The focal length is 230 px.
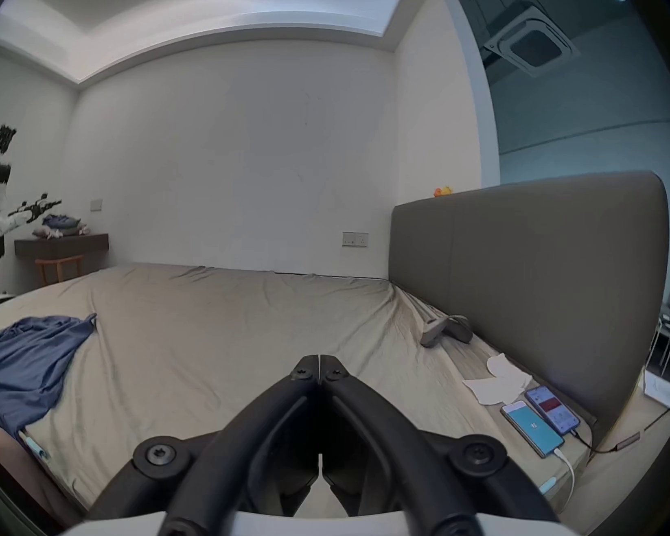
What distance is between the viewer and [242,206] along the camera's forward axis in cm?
140.9

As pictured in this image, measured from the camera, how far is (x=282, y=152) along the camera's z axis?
4.524ft

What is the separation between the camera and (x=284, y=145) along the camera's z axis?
1.372 metres

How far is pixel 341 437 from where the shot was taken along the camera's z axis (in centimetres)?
7.2

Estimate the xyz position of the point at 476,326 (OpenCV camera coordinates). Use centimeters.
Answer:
(47.8, 19.9, 67.8)

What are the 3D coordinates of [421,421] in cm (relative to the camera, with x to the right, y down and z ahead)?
(16.2, 27.8, 34.6)

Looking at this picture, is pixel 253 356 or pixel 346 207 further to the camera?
pixel 346 207

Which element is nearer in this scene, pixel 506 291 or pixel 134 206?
pixel 506 291

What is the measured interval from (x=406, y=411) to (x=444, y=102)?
124.6cm

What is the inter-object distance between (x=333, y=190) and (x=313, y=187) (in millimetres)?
131

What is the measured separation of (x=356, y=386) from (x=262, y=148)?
5.259 ft

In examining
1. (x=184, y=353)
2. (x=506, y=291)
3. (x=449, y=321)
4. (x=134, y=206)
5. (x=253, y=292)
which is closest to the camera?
(x=184, y=353)

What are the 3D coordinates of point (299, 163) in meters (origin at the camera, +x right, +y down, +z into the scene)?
(-0.226, -0.687, 1.410)

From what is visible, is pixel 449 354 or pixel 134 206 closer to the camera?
pixel 449 354

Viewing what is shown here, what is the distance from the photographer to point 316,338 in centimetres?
65.5

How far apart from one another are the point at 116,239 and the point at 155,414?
183.3cm

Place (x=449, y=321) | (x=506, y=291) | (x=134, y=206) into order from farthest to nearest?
(x=134, y=206) → (x=449, y=321) → (x=506, y=291)

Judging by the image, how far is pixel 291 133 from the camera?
4.469ft

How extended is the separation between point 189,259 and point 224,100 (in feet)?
3.906

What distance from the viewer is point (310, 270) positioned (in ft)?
5.068

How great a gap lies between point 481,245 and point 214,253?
1516 mm

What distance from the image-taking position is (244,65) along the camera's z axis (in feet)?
3.936

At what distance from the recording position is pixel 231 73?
119.9cm
